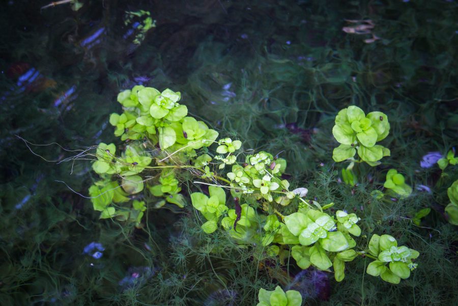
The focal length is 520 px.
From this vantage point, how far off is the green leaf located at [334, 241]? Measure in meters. 0.410 m
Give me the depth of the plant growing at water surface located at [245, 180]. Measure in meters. 0.442 m
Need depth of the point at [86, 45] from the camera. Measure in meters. 0.579 m
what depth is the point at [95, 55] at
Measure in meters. 0.576 m
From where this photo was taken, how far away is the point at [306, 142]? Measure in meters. 0.565 m
